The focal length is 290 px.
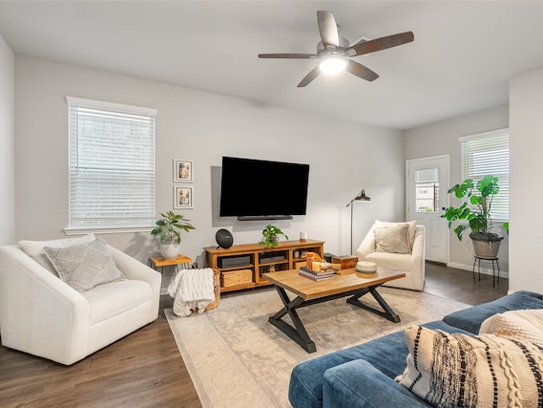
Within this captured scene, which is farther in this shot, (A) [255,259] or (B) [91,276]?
(A) [255,259]

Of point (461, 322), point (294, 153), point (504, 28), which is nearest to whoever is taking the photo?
point (461, 322)

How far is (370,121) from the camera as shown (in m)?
5.39

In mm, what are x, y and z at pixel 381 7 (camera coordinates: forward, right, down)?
(2229, 861, -1537)

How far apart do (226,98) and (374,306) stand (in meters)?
3.34

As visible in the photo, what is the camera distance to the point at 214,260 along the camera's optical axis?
3.64 m

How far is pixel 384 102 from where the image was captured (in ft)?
14.4

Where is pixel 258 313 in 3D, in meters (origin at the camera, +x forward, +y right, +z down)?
(3.07, -0.14, 1.16)

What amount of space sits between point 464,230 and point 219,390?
4.84 m

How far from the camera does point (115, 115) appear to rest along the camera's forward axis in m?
3.55

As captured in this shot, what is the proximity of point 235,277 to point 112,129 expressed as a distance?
2.33m

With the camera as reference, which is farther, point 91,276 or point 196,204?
point 196,204

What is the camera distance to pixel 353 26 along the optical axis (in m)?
2.48

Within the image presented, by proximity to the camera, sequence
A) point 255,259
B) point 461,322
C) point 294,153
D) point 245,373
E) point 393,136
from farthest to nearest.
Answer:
point 393,136
point 294,153
point 255,259
point 245,373
point 461,322

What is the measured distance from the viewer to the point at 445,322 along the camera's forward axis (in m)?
1.77

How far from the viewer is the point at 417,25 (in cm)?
247

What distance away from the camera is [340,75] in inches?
136

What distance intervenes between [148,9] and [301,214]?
10.3 ft

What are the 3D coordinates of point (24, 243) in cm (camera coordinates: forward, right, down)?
(261, -213, 34)

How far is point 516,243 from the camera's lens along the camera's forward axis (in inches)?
135

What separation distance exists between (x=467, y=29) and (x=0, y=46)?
4216 millimetres

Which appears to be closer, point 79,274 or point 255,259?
point 79,274

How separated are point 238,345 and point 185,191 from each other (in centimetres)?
219
